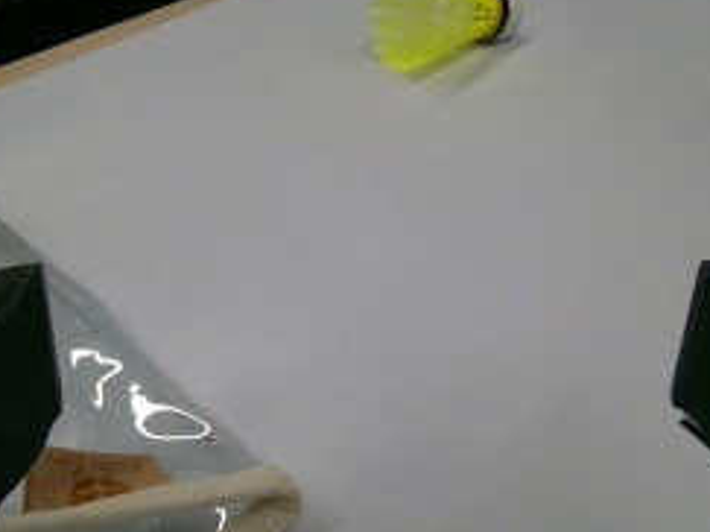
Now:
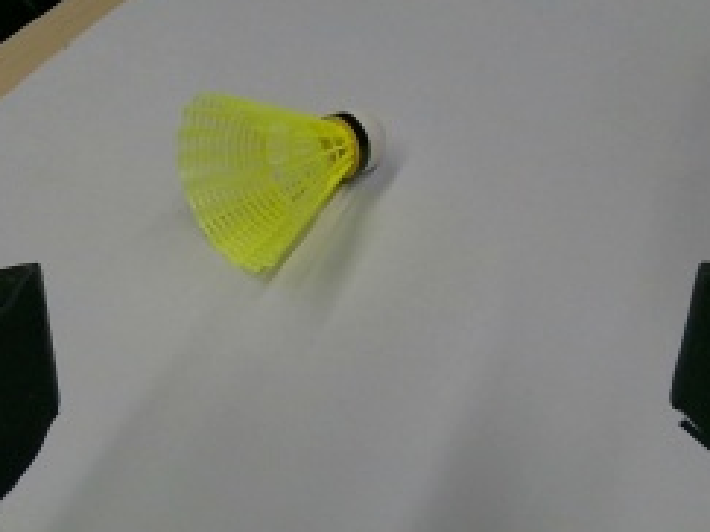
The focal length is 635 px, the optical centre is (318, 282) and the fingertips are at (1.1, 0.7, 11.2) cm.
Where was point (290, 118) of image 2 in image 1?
out of view
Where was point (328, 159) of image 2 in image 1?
[476, 18]
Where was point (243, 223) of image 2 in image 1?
[405, 51]
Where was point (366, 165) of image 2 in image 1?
[502, 32]
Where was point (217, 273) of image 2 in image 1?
[377, 79]
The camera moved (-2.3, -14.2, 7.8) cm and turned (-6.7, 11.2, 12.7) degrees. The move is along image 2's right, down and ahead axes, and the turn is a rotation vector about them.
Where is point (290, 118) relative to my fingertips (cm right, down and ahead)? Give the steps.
Same point in image 1: out of view, so can't triangulate
Estimated depth ≈ 23.0 cm
Right of the camera = (x - centre x) · depth / focal length = (290 - 318) · 23.0 / 635 = -1.0 cm
Down from the camera = (y - centre y) · depth / focal length = (118 - 282) · 23.0 / 635 = -5.9 cm
From the fingertips = (right, down, depth) - fingertips = (-1.0, -5.9, 23.0) - (1.1, 0.7, 11.2) = (-2.1, -6.6, 11.8) cm
Between the fingers? no
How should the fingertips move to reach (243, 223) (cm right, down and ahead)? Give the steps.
Same point in image 1: (405, 51)
Lens distortion: small
With the camera's turn undone = (405, 51) rotated by (6.7, -11.2, -12.7) degrees = (218, -37)
Parallax in y = -37 - 223 = -260 px
Pixels from centre = -37 - 282 = -319 px
Depth = (focal length · move down - pixels from centre · move ahead) / parallax = (635 · (-14.2) - (-319) · 7.8) / (-260) = (-9017 - (-2488.2)) / (-260) = -6528.8 / (-260) = 25.1 cm
Right of the camera = (x - centre x) · depth / focal length = (243 - 318) · 25.1 / 635 = -3.0 cm
Down from the camera = (y - centre y) · depth / focal length = (223 - 282) · 25.1 / 635 = -2.3 cm
From the fingertips = (right, down, depth) - fingertips = (-3.0, -2.3, 25.1) - (1.1, 0.7, 11.2) = (-4.1, -3.0, 13.9) cm
Between the fingers? no
